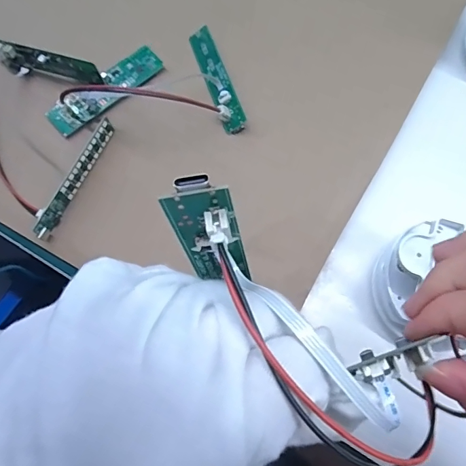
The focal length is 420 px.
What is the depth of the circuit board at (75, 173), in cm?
25.7
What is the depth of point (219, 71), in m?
0.281
